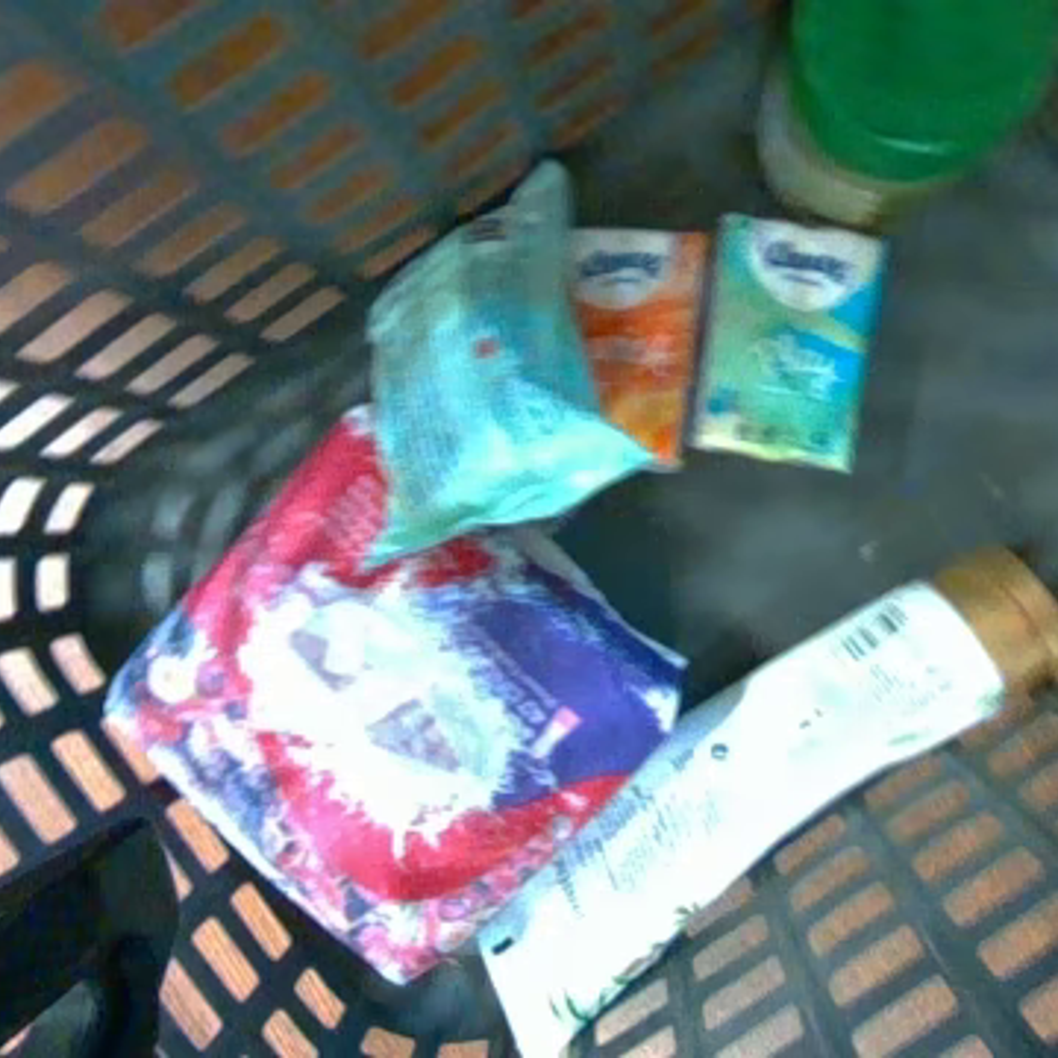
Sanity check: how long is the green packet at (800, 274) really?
Roughly 2.9 in.

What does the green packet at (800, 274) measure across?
Roughly 1.9 in.

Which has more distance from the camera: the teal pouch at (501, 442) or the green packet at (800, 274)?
The green packet.

